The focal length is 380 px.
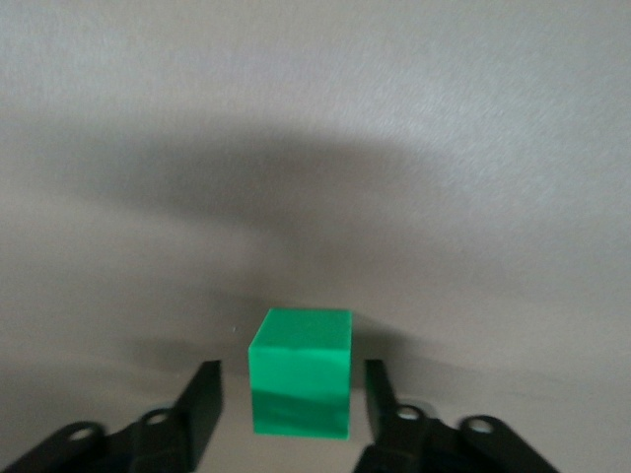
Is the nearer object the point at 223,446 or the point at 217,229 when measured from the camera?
the point at 217,229

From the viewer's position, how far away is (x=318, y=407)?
12.8 centimetres

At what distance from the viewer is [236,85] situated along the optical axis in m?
0.134

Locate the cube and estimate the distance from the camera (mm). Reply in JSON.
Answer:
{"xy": [302, 371], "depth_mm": 126}

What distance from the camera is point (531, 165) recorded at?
13.0cm

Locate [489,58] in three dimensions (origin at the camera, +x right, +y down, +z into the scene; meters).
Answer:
(0.056, -0.059, 0.124)

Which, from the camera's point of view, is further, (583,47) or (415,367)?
(415,367)

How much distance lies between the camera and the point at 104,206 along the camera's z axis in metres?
0.150

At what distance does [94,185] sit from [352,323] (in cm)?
11.5

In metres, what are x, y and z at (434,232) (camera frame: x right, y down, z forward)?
(0.042, -0.002, 0.139)

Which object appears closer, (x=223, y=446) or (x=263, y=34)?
(x=263, y=34)

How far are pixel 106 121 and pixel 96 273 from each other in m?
0.062

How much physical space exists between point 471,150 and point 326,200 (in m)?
0.053

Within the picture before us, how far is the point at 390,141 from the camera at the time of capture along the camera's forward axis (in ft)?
0.437

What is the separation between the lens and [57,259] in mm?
157

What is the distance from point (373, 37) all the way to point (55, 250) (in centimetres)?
14.9

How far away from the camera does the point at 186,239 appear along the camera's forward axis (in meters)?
0.149

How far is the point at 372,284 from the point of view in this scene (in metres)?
0.146
